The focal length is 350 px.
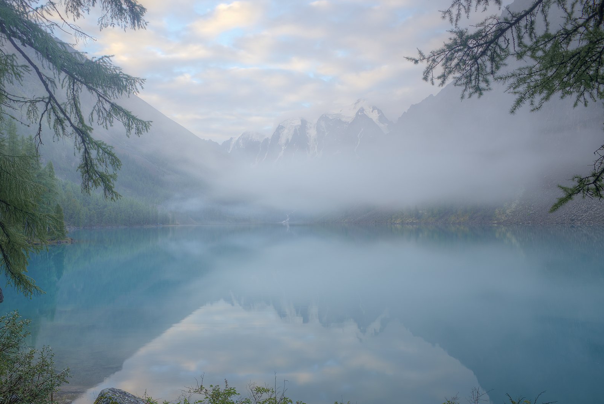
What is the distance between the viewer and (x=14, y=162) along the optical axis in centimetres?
610

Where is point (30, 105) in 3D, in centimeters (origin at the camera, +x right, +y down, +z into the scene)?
(-548, -193, 679)

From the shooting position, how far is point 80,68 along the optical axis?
6.74 meters

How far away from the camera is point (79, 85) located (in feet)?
22.8

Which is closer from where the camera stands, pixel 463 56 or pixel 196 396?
pixel 463 56

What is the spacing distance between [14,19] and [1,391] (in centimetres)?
651

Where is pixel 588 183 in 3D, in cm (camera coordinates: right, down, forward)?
(416, -24, 559)

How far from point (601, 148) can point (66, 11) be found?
994cm

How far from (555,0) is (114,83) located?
8.29 meters

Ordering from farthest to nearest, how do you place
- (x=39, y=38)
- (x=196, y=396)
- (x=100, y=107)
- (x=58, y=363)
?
(x=58, y=363) → (x=196, y=396) → (x=100, y=107) → (x=39, y=38)

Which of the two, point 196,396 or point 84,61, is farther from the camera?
point 196,396

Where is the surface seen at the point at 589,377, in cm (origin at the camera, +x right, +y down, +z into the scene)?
(1221, 759, 1578)

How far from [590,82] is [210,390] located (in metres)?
13.8

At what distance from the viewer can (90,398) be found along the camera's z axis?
37.1 feet

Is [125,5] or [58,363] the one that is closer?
[125,5]

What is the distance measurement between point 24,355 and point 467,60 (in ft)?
35.3

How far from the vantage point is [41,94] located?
6.74 metres

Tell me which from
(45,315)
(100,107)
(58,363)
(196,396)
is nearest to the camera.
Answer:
(100,107)

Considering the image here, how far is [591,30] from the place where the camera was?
5.89 m

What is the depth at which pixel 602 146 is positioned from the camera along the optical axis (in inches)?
227

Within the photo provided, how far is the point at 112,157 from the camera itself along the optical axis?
7.14 meters

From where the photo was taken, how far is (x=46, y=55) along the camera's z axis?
641 cm

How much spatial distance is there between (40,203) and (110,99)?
2.60 metres
